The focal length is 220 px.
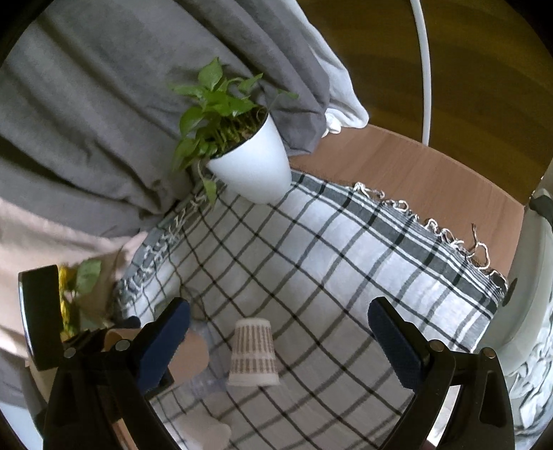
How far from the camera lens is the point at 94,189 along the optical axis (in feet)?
1.073

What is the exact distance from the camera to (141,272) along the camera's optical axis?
0.480 meters

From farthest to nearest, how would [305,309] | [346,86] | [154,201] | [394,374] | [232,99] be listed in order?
[154,201]
[346,86]
[305,309]
[232,99]
[394,374]

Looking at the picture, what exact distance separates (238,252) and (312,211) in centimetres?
15.5

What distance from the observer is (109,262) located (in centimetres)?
45.5

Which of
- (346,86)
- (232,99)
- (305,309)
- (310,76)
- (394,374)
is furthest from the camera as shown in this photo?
(346,86)

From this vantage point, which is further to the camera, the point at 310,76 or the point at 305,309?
the point at 310,76

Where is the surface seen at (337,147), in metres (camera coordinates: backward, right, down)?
(-0.443, 0.132, -0.169)

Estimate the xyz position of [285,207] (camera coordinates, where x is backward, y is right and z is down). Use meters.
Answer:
(-0.409, 0.017, -0.032)

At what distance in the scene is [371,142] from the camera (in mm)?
414

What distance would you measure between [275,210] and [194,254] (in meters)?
0.202

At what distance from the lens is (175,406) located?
0.928 feet

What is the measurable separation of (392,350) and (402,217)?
27.7 cm

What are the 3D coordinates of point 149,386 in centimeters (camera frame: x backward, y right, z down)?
(-5.6, -4.9, 6.1)

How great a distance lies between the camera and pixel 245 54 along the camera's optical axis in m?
0.292

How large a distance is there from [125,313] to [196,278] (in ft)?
0.935

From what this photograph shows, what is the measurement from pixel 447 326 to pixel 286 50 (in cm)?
49.3

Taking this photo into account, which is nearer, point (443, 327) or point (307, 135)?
point (443, 327)

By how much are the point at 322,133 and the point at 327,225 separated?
0.217 meters

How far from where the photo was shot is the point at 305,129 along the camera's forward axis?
0.427 meters

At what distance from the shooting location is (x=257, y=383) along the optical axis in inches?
8.35

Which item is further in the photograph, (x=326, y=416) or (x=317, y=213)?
(x=317, y=213)

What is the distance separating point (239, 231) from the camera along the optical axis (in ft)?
1.401
